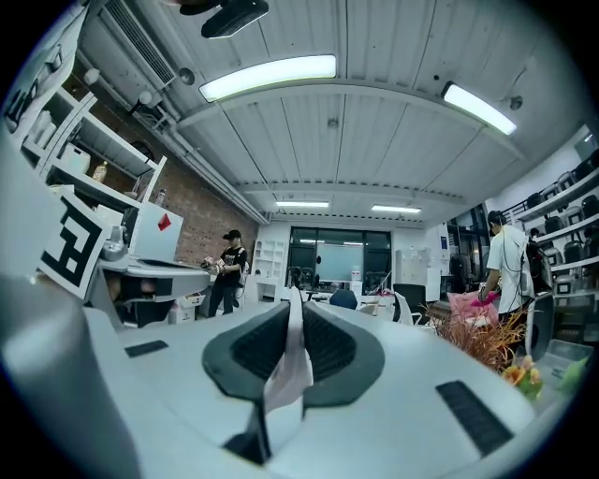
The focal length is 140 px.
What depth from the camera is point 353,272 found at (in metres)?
3.83

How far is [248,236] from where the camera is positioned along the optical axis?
13.498ft

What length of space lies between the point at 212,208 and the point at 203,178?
2.162 feet

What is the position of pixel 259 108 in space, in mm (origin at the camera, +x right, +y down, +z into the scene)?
(-490, -1555, 1366)

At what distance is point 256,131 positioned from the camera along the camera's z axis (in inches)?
67.30

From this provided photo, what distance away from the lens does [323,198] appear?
11.298ft

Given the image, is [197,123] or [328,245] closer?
[197,123]

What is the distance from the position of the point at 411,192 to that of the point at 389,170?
34.37 inches

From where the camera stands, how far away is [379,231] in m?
4.22

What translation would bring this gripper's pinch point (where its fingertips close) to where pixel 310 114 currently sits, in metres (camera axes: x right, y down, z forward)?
(0.139, -1.525, 1.310)

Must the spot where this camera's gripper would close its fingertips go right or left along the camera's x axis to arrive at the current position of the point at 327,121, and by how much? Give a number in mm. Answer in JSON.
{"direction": "right", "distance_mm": 356}

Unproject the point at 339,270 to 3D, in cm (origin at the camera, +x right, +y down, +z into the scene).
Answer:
(124.5, 112.7, 424.5)

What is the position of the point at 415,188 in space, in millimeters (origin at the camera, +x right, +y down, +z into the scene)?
(2408, -966, 2381)

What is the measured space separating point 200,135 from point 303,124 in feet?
5.33

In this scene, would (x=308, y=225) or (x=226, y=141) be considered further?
(x=308, y=225)

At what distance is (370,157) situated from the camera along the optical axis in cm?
193.9

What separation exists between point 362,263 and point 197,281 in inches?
181.23

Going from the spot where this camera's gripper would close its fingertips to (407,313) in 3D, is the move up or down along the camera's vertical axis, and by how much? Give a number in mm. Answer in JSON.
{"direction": "down", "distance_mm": 796}

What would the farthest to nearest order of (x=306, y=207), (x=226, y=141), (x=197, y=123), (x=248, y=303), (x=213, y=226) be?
(x=306, y=207) → (x=248, y=303) → (x=213, y=226) → (x=226, y=141) → (x=197, y=123)

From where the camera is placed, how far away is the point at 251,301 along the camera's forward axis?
3.57 meters

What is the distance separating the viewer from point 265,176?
2.77m

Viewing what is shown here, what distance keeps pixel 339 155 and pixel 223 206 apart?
2.62 meters

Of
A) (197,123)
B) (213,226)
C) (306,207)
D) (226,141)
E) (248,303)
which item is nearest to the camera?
(197,123)

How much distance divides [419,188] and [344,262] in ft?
9.39

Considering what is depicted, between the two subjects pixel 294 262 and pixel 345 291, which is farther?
pixel 294 262

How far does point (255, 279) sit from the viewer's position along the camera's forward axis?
375.8 centimetres

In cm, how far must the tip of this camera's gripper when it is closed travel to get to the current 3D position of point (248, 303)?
397.2
